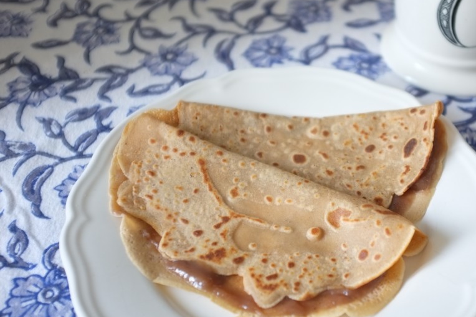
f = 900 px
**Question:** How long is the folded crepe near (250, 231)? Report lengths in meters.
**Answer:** 0.172 metres

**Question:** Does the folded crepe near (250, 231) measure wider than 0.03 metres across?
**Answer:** Yes

